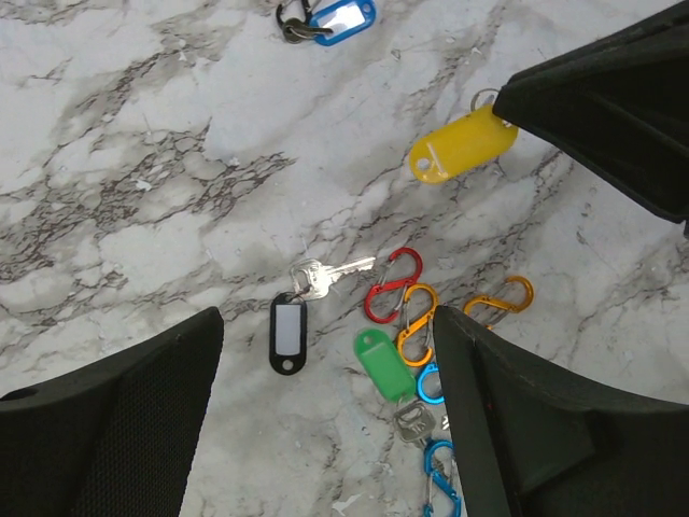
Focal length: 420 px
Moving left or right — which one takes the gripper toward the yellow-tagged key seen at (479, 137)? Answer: right
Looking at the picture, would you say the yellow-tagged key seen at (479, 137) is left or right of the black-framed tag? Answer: right
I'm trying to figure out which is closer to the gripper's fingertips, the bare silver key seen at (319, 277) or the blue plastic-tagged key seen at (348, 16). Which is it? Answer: the bare silver key
